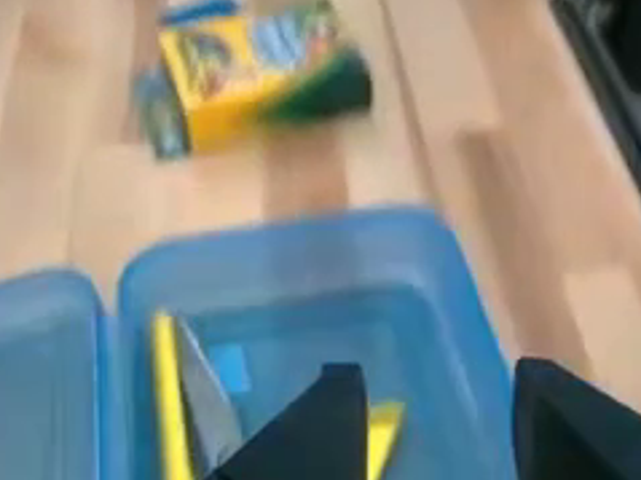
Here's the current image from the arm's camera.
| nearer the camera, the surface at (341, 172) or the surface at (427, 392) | The surface at (427, 392). |
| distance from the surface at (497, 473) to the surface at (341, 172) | 176 millimetres. |
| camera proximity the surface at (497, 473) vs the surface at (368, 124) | The surface at (497, 473). |
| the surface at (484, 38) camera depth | 511 millimetres. |
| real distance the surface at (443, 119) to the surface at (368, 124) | 40 millimetres. |
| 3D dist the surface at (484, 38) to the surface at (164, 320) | 264 millimetres. |
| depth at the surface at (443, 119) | 464 millimetres. |
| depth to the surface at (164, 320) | 369 millimetres. |
